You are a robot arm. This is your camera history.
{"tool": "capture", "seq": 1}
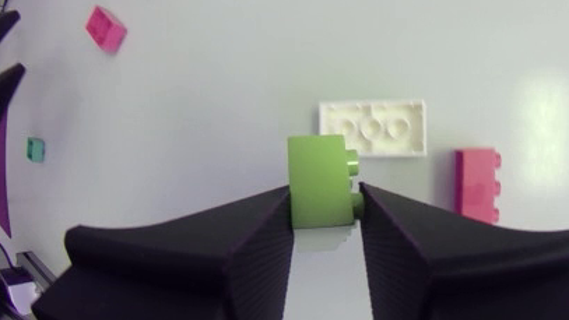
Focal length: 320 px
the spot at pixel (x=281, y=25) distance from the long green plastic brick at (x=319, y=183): 15.2cm
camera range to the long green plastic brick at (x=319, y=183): 11.9cm
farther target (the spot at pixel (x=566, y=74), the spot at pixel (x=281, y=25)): The spot at pixel (x=281, y=25)
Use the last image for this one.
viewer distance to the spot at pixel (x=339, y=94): 20.9cm
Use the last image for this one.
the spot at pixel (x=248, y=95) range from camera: 23.7cm
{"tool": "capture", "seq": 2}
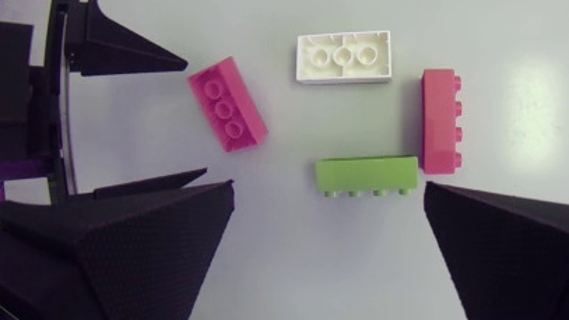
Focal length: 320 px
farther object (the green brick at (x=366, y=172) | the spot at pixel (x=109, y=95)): The spot at pixel (x=109, y=95)
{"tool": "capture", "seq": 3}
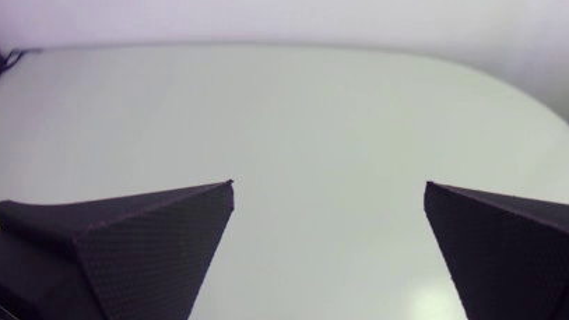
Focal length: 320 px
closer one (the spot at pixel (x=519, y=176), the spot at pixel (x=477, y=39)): The spot at pixel (x=519, y=176)
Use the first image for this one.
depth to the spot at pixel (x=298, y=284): 22.7cm
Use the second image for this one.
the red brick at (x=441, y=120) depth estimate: 16.8cm
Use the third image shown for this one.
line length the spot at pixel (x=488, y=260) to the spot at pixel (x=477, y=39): 70.4cm
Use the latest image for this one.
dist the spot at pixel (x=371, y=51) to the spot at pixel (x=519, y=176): 40.1cm
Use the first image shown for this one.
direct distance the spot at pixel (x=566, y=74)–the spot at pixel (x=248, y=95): 23.3cm
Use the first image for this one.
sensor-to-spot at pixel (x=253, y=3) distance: 23.3cm
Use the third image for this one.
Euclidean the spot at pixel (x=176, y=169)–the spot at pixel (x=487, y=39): 69.4cm
